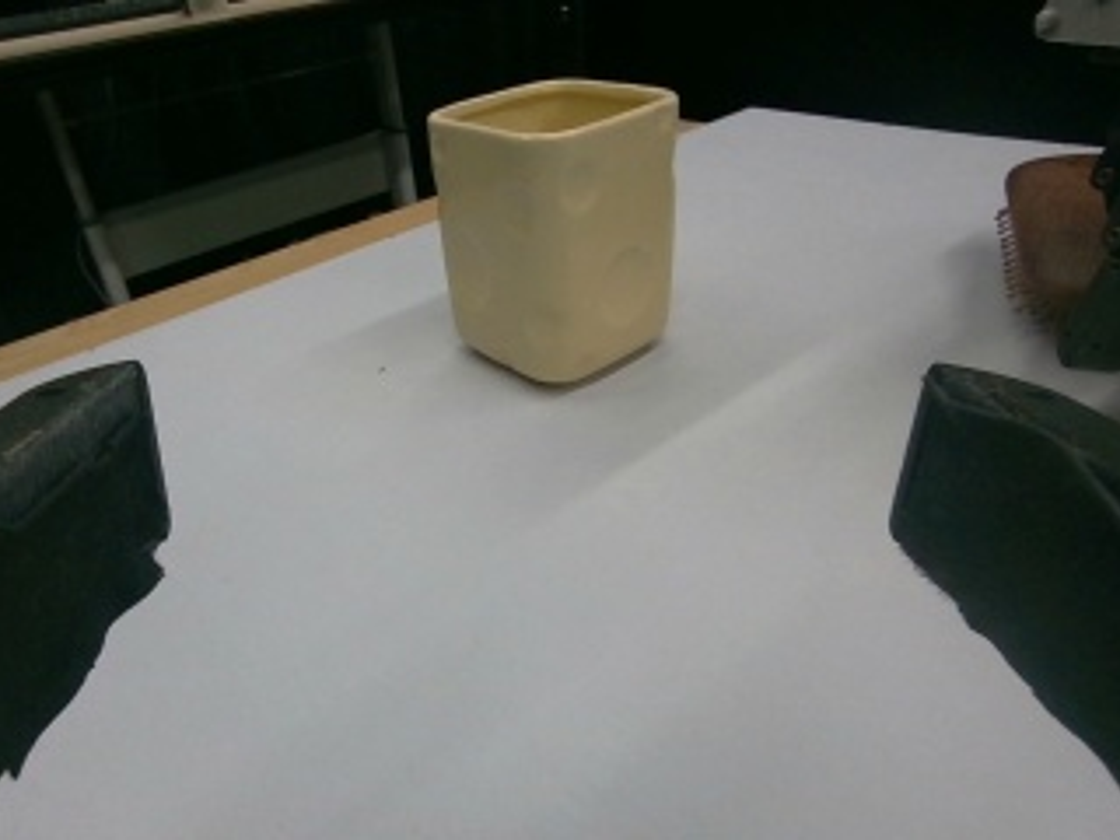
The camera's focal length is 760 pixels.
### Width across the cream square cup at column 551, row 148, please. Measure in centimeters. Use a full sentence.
In reality, the cream square cup at column 551, row 148 is 9.8 centimeters wide.

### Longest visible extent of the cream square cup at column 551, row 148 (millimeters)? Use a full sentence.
The estimate for the length of the cream square cup at column 551, row 148 is 139 millimeters.

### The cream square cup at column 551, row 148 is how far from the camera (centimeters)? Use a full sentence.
From the viewpoint of this photo, the cream square cup at column 551, row 148 is 26.9 centimeters away.

